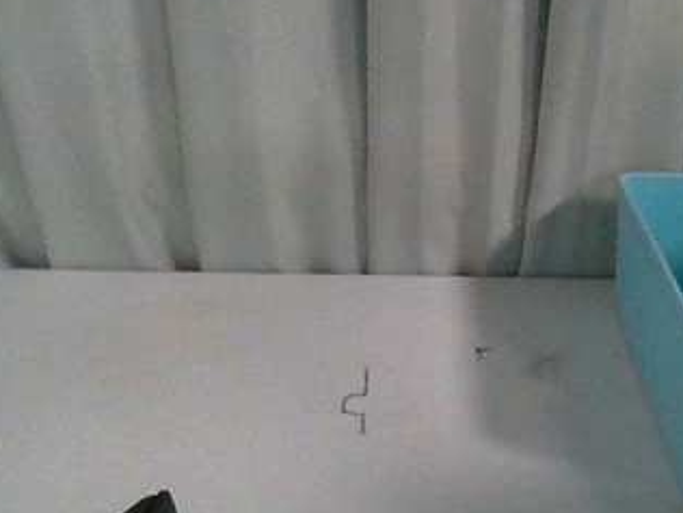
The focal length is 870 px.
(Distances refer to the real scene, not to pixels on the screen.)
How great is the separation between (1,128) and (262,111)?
0.195 m

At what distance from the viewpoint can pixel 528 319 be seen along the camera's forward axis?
0.619 m

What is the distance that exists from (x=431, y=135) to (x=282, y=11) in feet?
0.426

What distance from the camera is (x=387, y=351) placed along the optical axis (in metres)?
0.592

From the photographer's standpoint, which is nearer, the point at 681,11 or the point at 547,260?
the point at 681,11

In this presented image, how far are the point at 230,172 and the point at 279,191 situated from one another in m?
0.038

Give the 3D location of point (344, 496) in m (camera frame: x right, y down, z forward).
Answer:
(0.002, 0.133, 0.472)

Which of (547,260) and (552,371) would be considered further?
(547,260)

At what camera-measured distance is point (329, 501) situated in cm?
47.0

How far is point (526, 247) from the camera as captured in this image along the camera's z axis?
0.660m

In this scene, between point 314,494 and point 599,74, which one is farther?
point 599,74

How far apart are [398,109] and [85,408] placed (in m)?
0.286

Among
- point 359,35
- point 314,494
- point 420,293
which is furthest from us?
point 420,293

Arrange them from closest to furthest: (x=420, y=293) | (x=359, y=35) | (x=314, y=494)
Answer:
(x=314, y=494) < (x=359, y=35) < (x=420, y=293)

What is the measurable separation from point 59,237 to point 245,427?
0.252 metres

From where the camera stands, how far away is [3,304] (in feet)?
2.198

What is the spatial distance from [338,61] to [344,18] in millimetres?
29

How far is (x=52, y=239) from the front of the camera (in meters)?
0.692

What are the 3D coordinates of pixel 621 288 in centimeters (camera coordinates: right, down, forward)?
(19.8, 2.3, 59.5)

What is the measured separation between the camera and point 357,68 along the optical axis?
0.608 metres

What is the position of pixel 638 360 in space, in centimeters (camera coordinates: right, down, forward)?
(19.5, 6.8, 54.7)

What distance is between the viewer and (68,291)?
68.3 centimetres

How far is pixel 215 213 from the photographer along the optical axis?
0.669 metres
